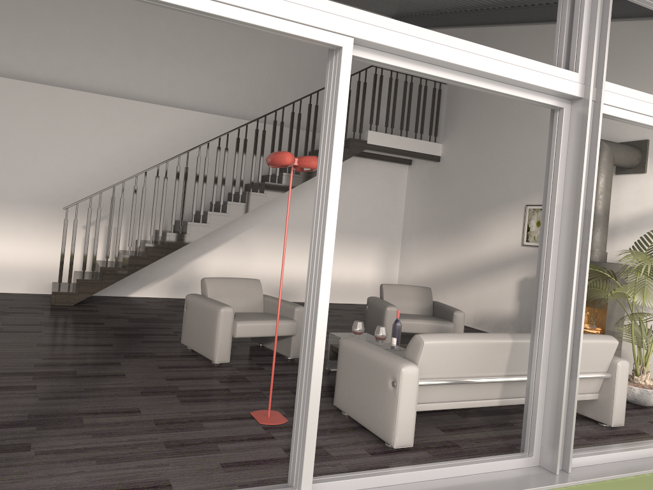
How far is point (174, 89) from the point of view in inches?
389

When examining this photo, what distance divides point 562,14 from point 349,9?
1.59 metres

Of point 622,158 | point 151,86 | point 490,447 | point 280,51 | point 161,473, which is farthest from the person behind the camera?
point 280,51

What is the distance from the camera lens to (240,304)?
5.80 metres

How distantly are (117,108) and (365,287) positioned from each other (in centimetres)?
525

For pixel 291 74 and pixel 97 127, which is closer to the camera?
pixel 97 127

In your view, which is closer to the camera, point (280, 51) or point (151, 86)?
point (151, 86)

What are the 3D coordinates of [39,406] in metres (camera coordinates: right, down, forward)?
(-1.86, 1.18, 3.65)

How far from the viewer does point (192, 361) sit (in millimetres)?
5148

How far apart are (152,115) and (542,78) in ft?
22.5

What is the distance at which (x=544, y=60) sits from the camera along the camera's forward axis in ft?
26.1

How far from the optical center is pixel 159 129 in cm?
881

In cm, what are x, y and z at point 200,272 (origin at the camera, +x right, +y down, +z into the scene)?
(-204, 79, 916)

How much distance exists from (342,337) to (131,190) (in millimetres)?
4962

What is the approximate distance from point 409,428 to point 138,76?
26.6ft

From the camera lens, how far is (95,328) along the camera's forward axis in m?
6.15

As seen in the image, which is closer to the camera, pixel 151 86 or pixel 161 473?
pixel 161 473

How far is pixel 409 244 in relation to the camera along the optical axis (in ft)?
34.6

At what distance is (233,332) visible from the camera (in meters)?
5.11

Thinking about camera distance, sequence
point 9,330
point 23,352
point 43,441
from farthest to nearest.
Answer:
point 9,330 → point 23,352 → point 43,441

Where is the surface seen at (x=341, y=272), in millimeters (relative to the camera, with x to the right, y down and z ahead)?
(273, 891, 10278)

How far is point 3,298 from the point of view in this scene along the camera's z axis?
7.51 metres

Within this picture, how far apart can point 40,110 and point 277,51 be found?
4.40 meters
